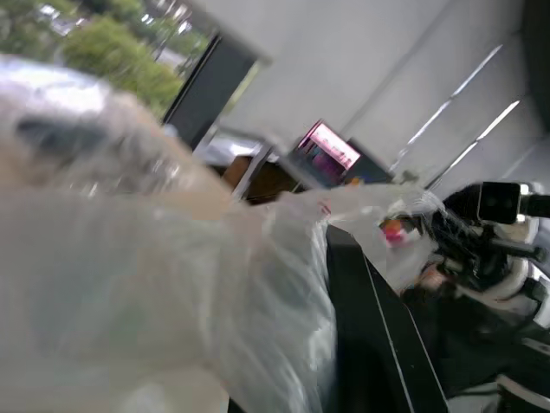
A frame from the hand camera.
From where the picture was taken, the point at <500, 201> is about 28 cm away.
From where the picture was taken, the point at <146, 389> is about 16 cm away.
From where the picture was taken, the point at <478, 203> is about 29 cm away.
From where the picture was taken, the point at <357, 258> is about 8 cm away.
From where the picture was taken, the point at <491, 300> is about 31 cm away.
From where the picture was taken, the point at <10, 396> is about 15 cm away.
